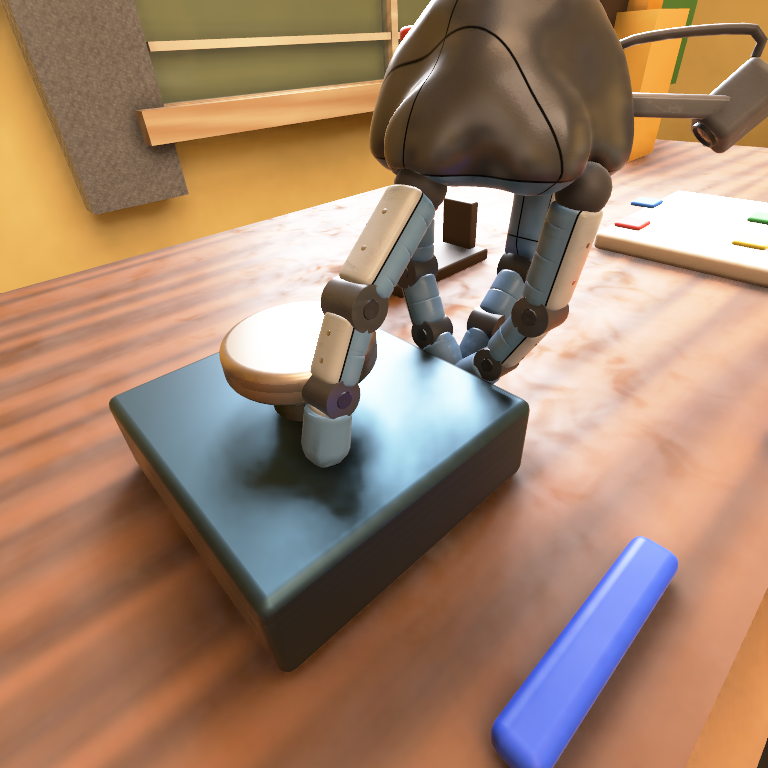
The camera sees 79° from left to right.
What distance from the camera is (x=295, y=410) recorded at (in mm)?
201

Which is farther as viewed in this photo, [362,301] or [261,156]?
[261,156]

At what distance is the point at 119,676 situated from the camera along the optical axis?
16.4cm

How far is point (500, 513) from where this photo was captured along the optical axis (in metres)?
0.213

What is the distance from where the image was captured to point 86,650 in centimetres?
17.2

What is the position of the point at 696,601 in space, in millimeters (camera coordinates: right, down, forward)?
(118, 82, 175)

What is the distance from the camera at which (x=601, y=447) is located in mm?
243

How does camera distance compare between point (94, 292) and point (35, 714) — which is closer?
point (35, 714)

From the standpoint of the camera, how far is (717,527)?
0.659 feet

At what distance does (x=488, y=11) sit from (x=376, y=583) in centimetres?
19.4

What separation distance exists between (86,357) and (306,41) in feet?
3.816

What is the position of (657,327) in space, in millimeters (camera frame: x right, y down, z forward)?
(199, -41, 339)

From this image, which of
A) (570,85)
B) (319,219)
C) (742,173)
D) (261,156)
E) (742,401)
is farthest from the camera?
(261,156)

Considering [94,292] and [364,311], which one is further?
[94,292]

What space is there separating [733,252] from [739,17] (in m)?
2.630

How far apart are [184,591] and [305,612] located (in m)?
0.070

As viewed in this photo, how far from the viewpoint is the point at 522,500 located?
0.218m

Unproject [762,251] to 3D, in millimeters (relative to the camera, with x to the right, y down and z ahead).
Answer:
(323, -113, 397)

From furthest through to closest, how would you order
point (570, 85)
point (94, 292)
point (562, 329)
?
point (94, 292)
point (562, 329)
point (570, 85)

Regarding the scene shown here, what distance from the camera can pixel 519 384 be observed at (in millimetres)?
291

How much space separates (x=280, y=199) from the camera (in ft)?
4.327

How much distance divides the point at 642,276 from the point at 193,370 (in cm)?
37.9

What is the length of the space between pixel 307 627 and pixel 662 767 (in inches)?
4.45
